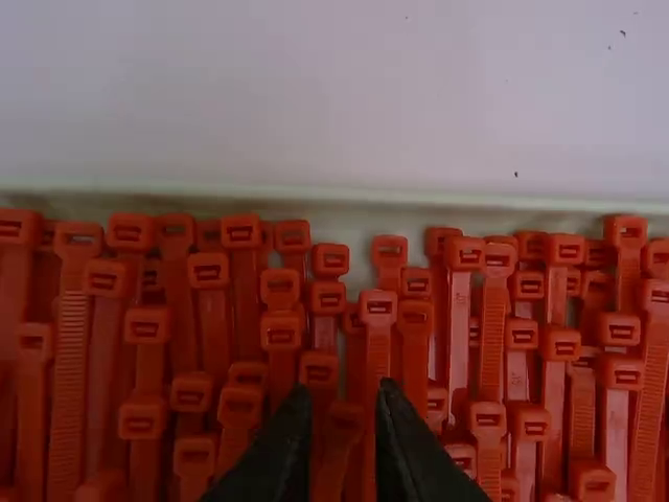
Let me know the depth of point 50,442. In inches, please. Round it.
4 in
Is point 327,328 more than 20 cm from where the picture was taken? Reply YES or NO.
NO
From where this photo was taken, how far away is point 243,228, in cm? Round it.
10 cm
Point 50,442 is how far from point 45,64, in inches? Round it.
4 in
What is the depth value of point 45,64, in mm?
106 mm
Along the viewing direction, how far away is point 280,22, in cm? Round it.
12 cm
